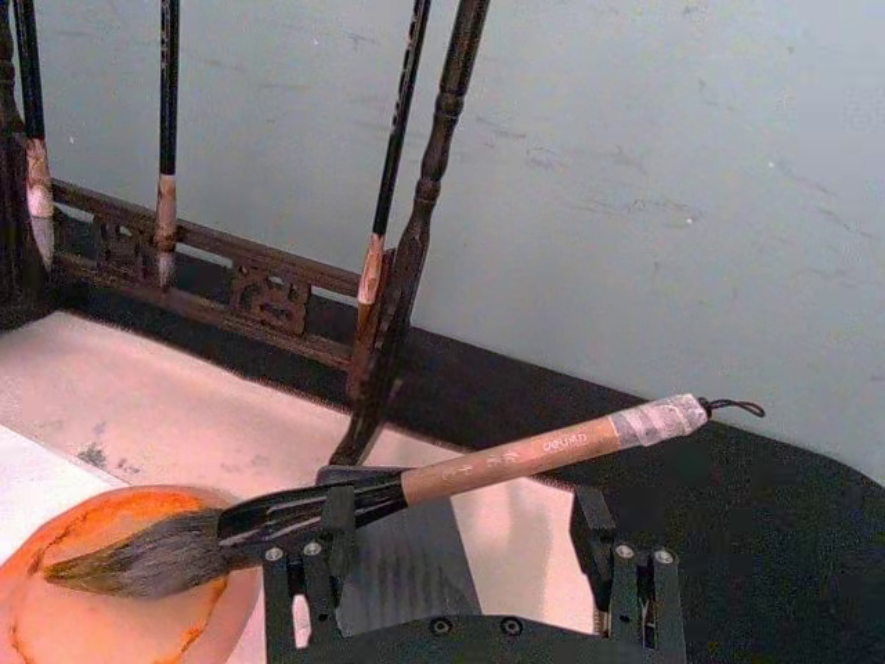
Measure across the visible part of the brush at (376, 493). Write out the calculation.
Physical size ~ 24.5 cm
Opposite edges: (68, 587), (695, 397)
Apparent size = sqrt((695 - 68)**2 + (587 - 397)**2) = 655 px
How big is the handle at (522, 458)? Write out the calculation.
Physical size ~ 11.3 cm
Opposite edges: (404, 491), (706, 408)
Apparent size = sqrt((706 - 404)**2 + (491 - 408)**2) = 313 px
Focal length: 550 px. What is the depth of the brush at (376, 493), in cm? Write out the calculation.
Distance from the camera = focal length * physical size / apparent size = 550 * 24.5 / 655 = 20.6 cm
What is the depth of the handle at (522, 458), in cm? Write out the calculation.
Distance from the camera = focal length * physical size / apparent size = 550 * 11.3 / 313 = 19.9 cm
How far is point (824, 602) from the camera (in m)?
0.31
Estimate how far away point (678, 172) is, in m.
0.40
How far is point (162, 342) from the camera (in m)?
0.38
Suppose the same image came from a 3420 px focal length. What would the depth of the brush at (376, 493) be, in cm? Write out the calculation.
Distance from the camera = focal length * physical size / apparent size = 3420 * 24.5 / 655 = 127.9 cm
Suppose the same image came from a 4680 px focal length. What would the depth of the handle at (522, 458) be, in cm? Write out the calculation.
Distance from the camera = focal length * physical size / apparent size = 4680 * 11.3 / 313 = 169.0 cm
